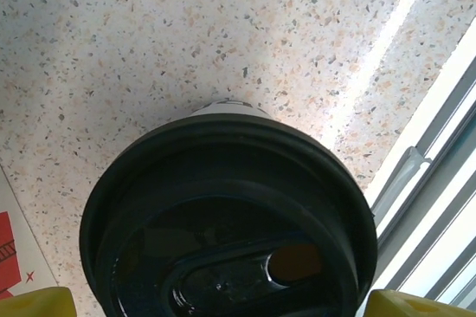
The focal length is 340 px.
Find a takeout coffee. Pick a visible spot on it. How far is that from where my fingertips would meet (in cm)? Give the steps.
Where the fingertips would meet: pixel (218, 305), depth ≈ 9.3 cm
Takeout coffee: pixel (227, 251), depth ≈ 8.7 cm
Forward = object depth - fingertip depth = 8.7 - 9.3 = -0.6 cm
Right of the fingertips ≈ 0.2 cm
Down from the fingertips ≈ -1.6 cm
Straight-line distance = √(forward² + right² + down²) = √((-0.6)² + 0.2² + (-1.6)²) = 1.7 cm
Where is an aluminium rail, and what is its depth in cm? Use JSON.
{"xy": [447, 174], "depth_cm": 20.4}
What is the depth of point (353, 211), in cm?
9.0
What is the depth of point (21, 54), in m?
0.186
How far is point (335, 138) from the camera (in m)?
0.196
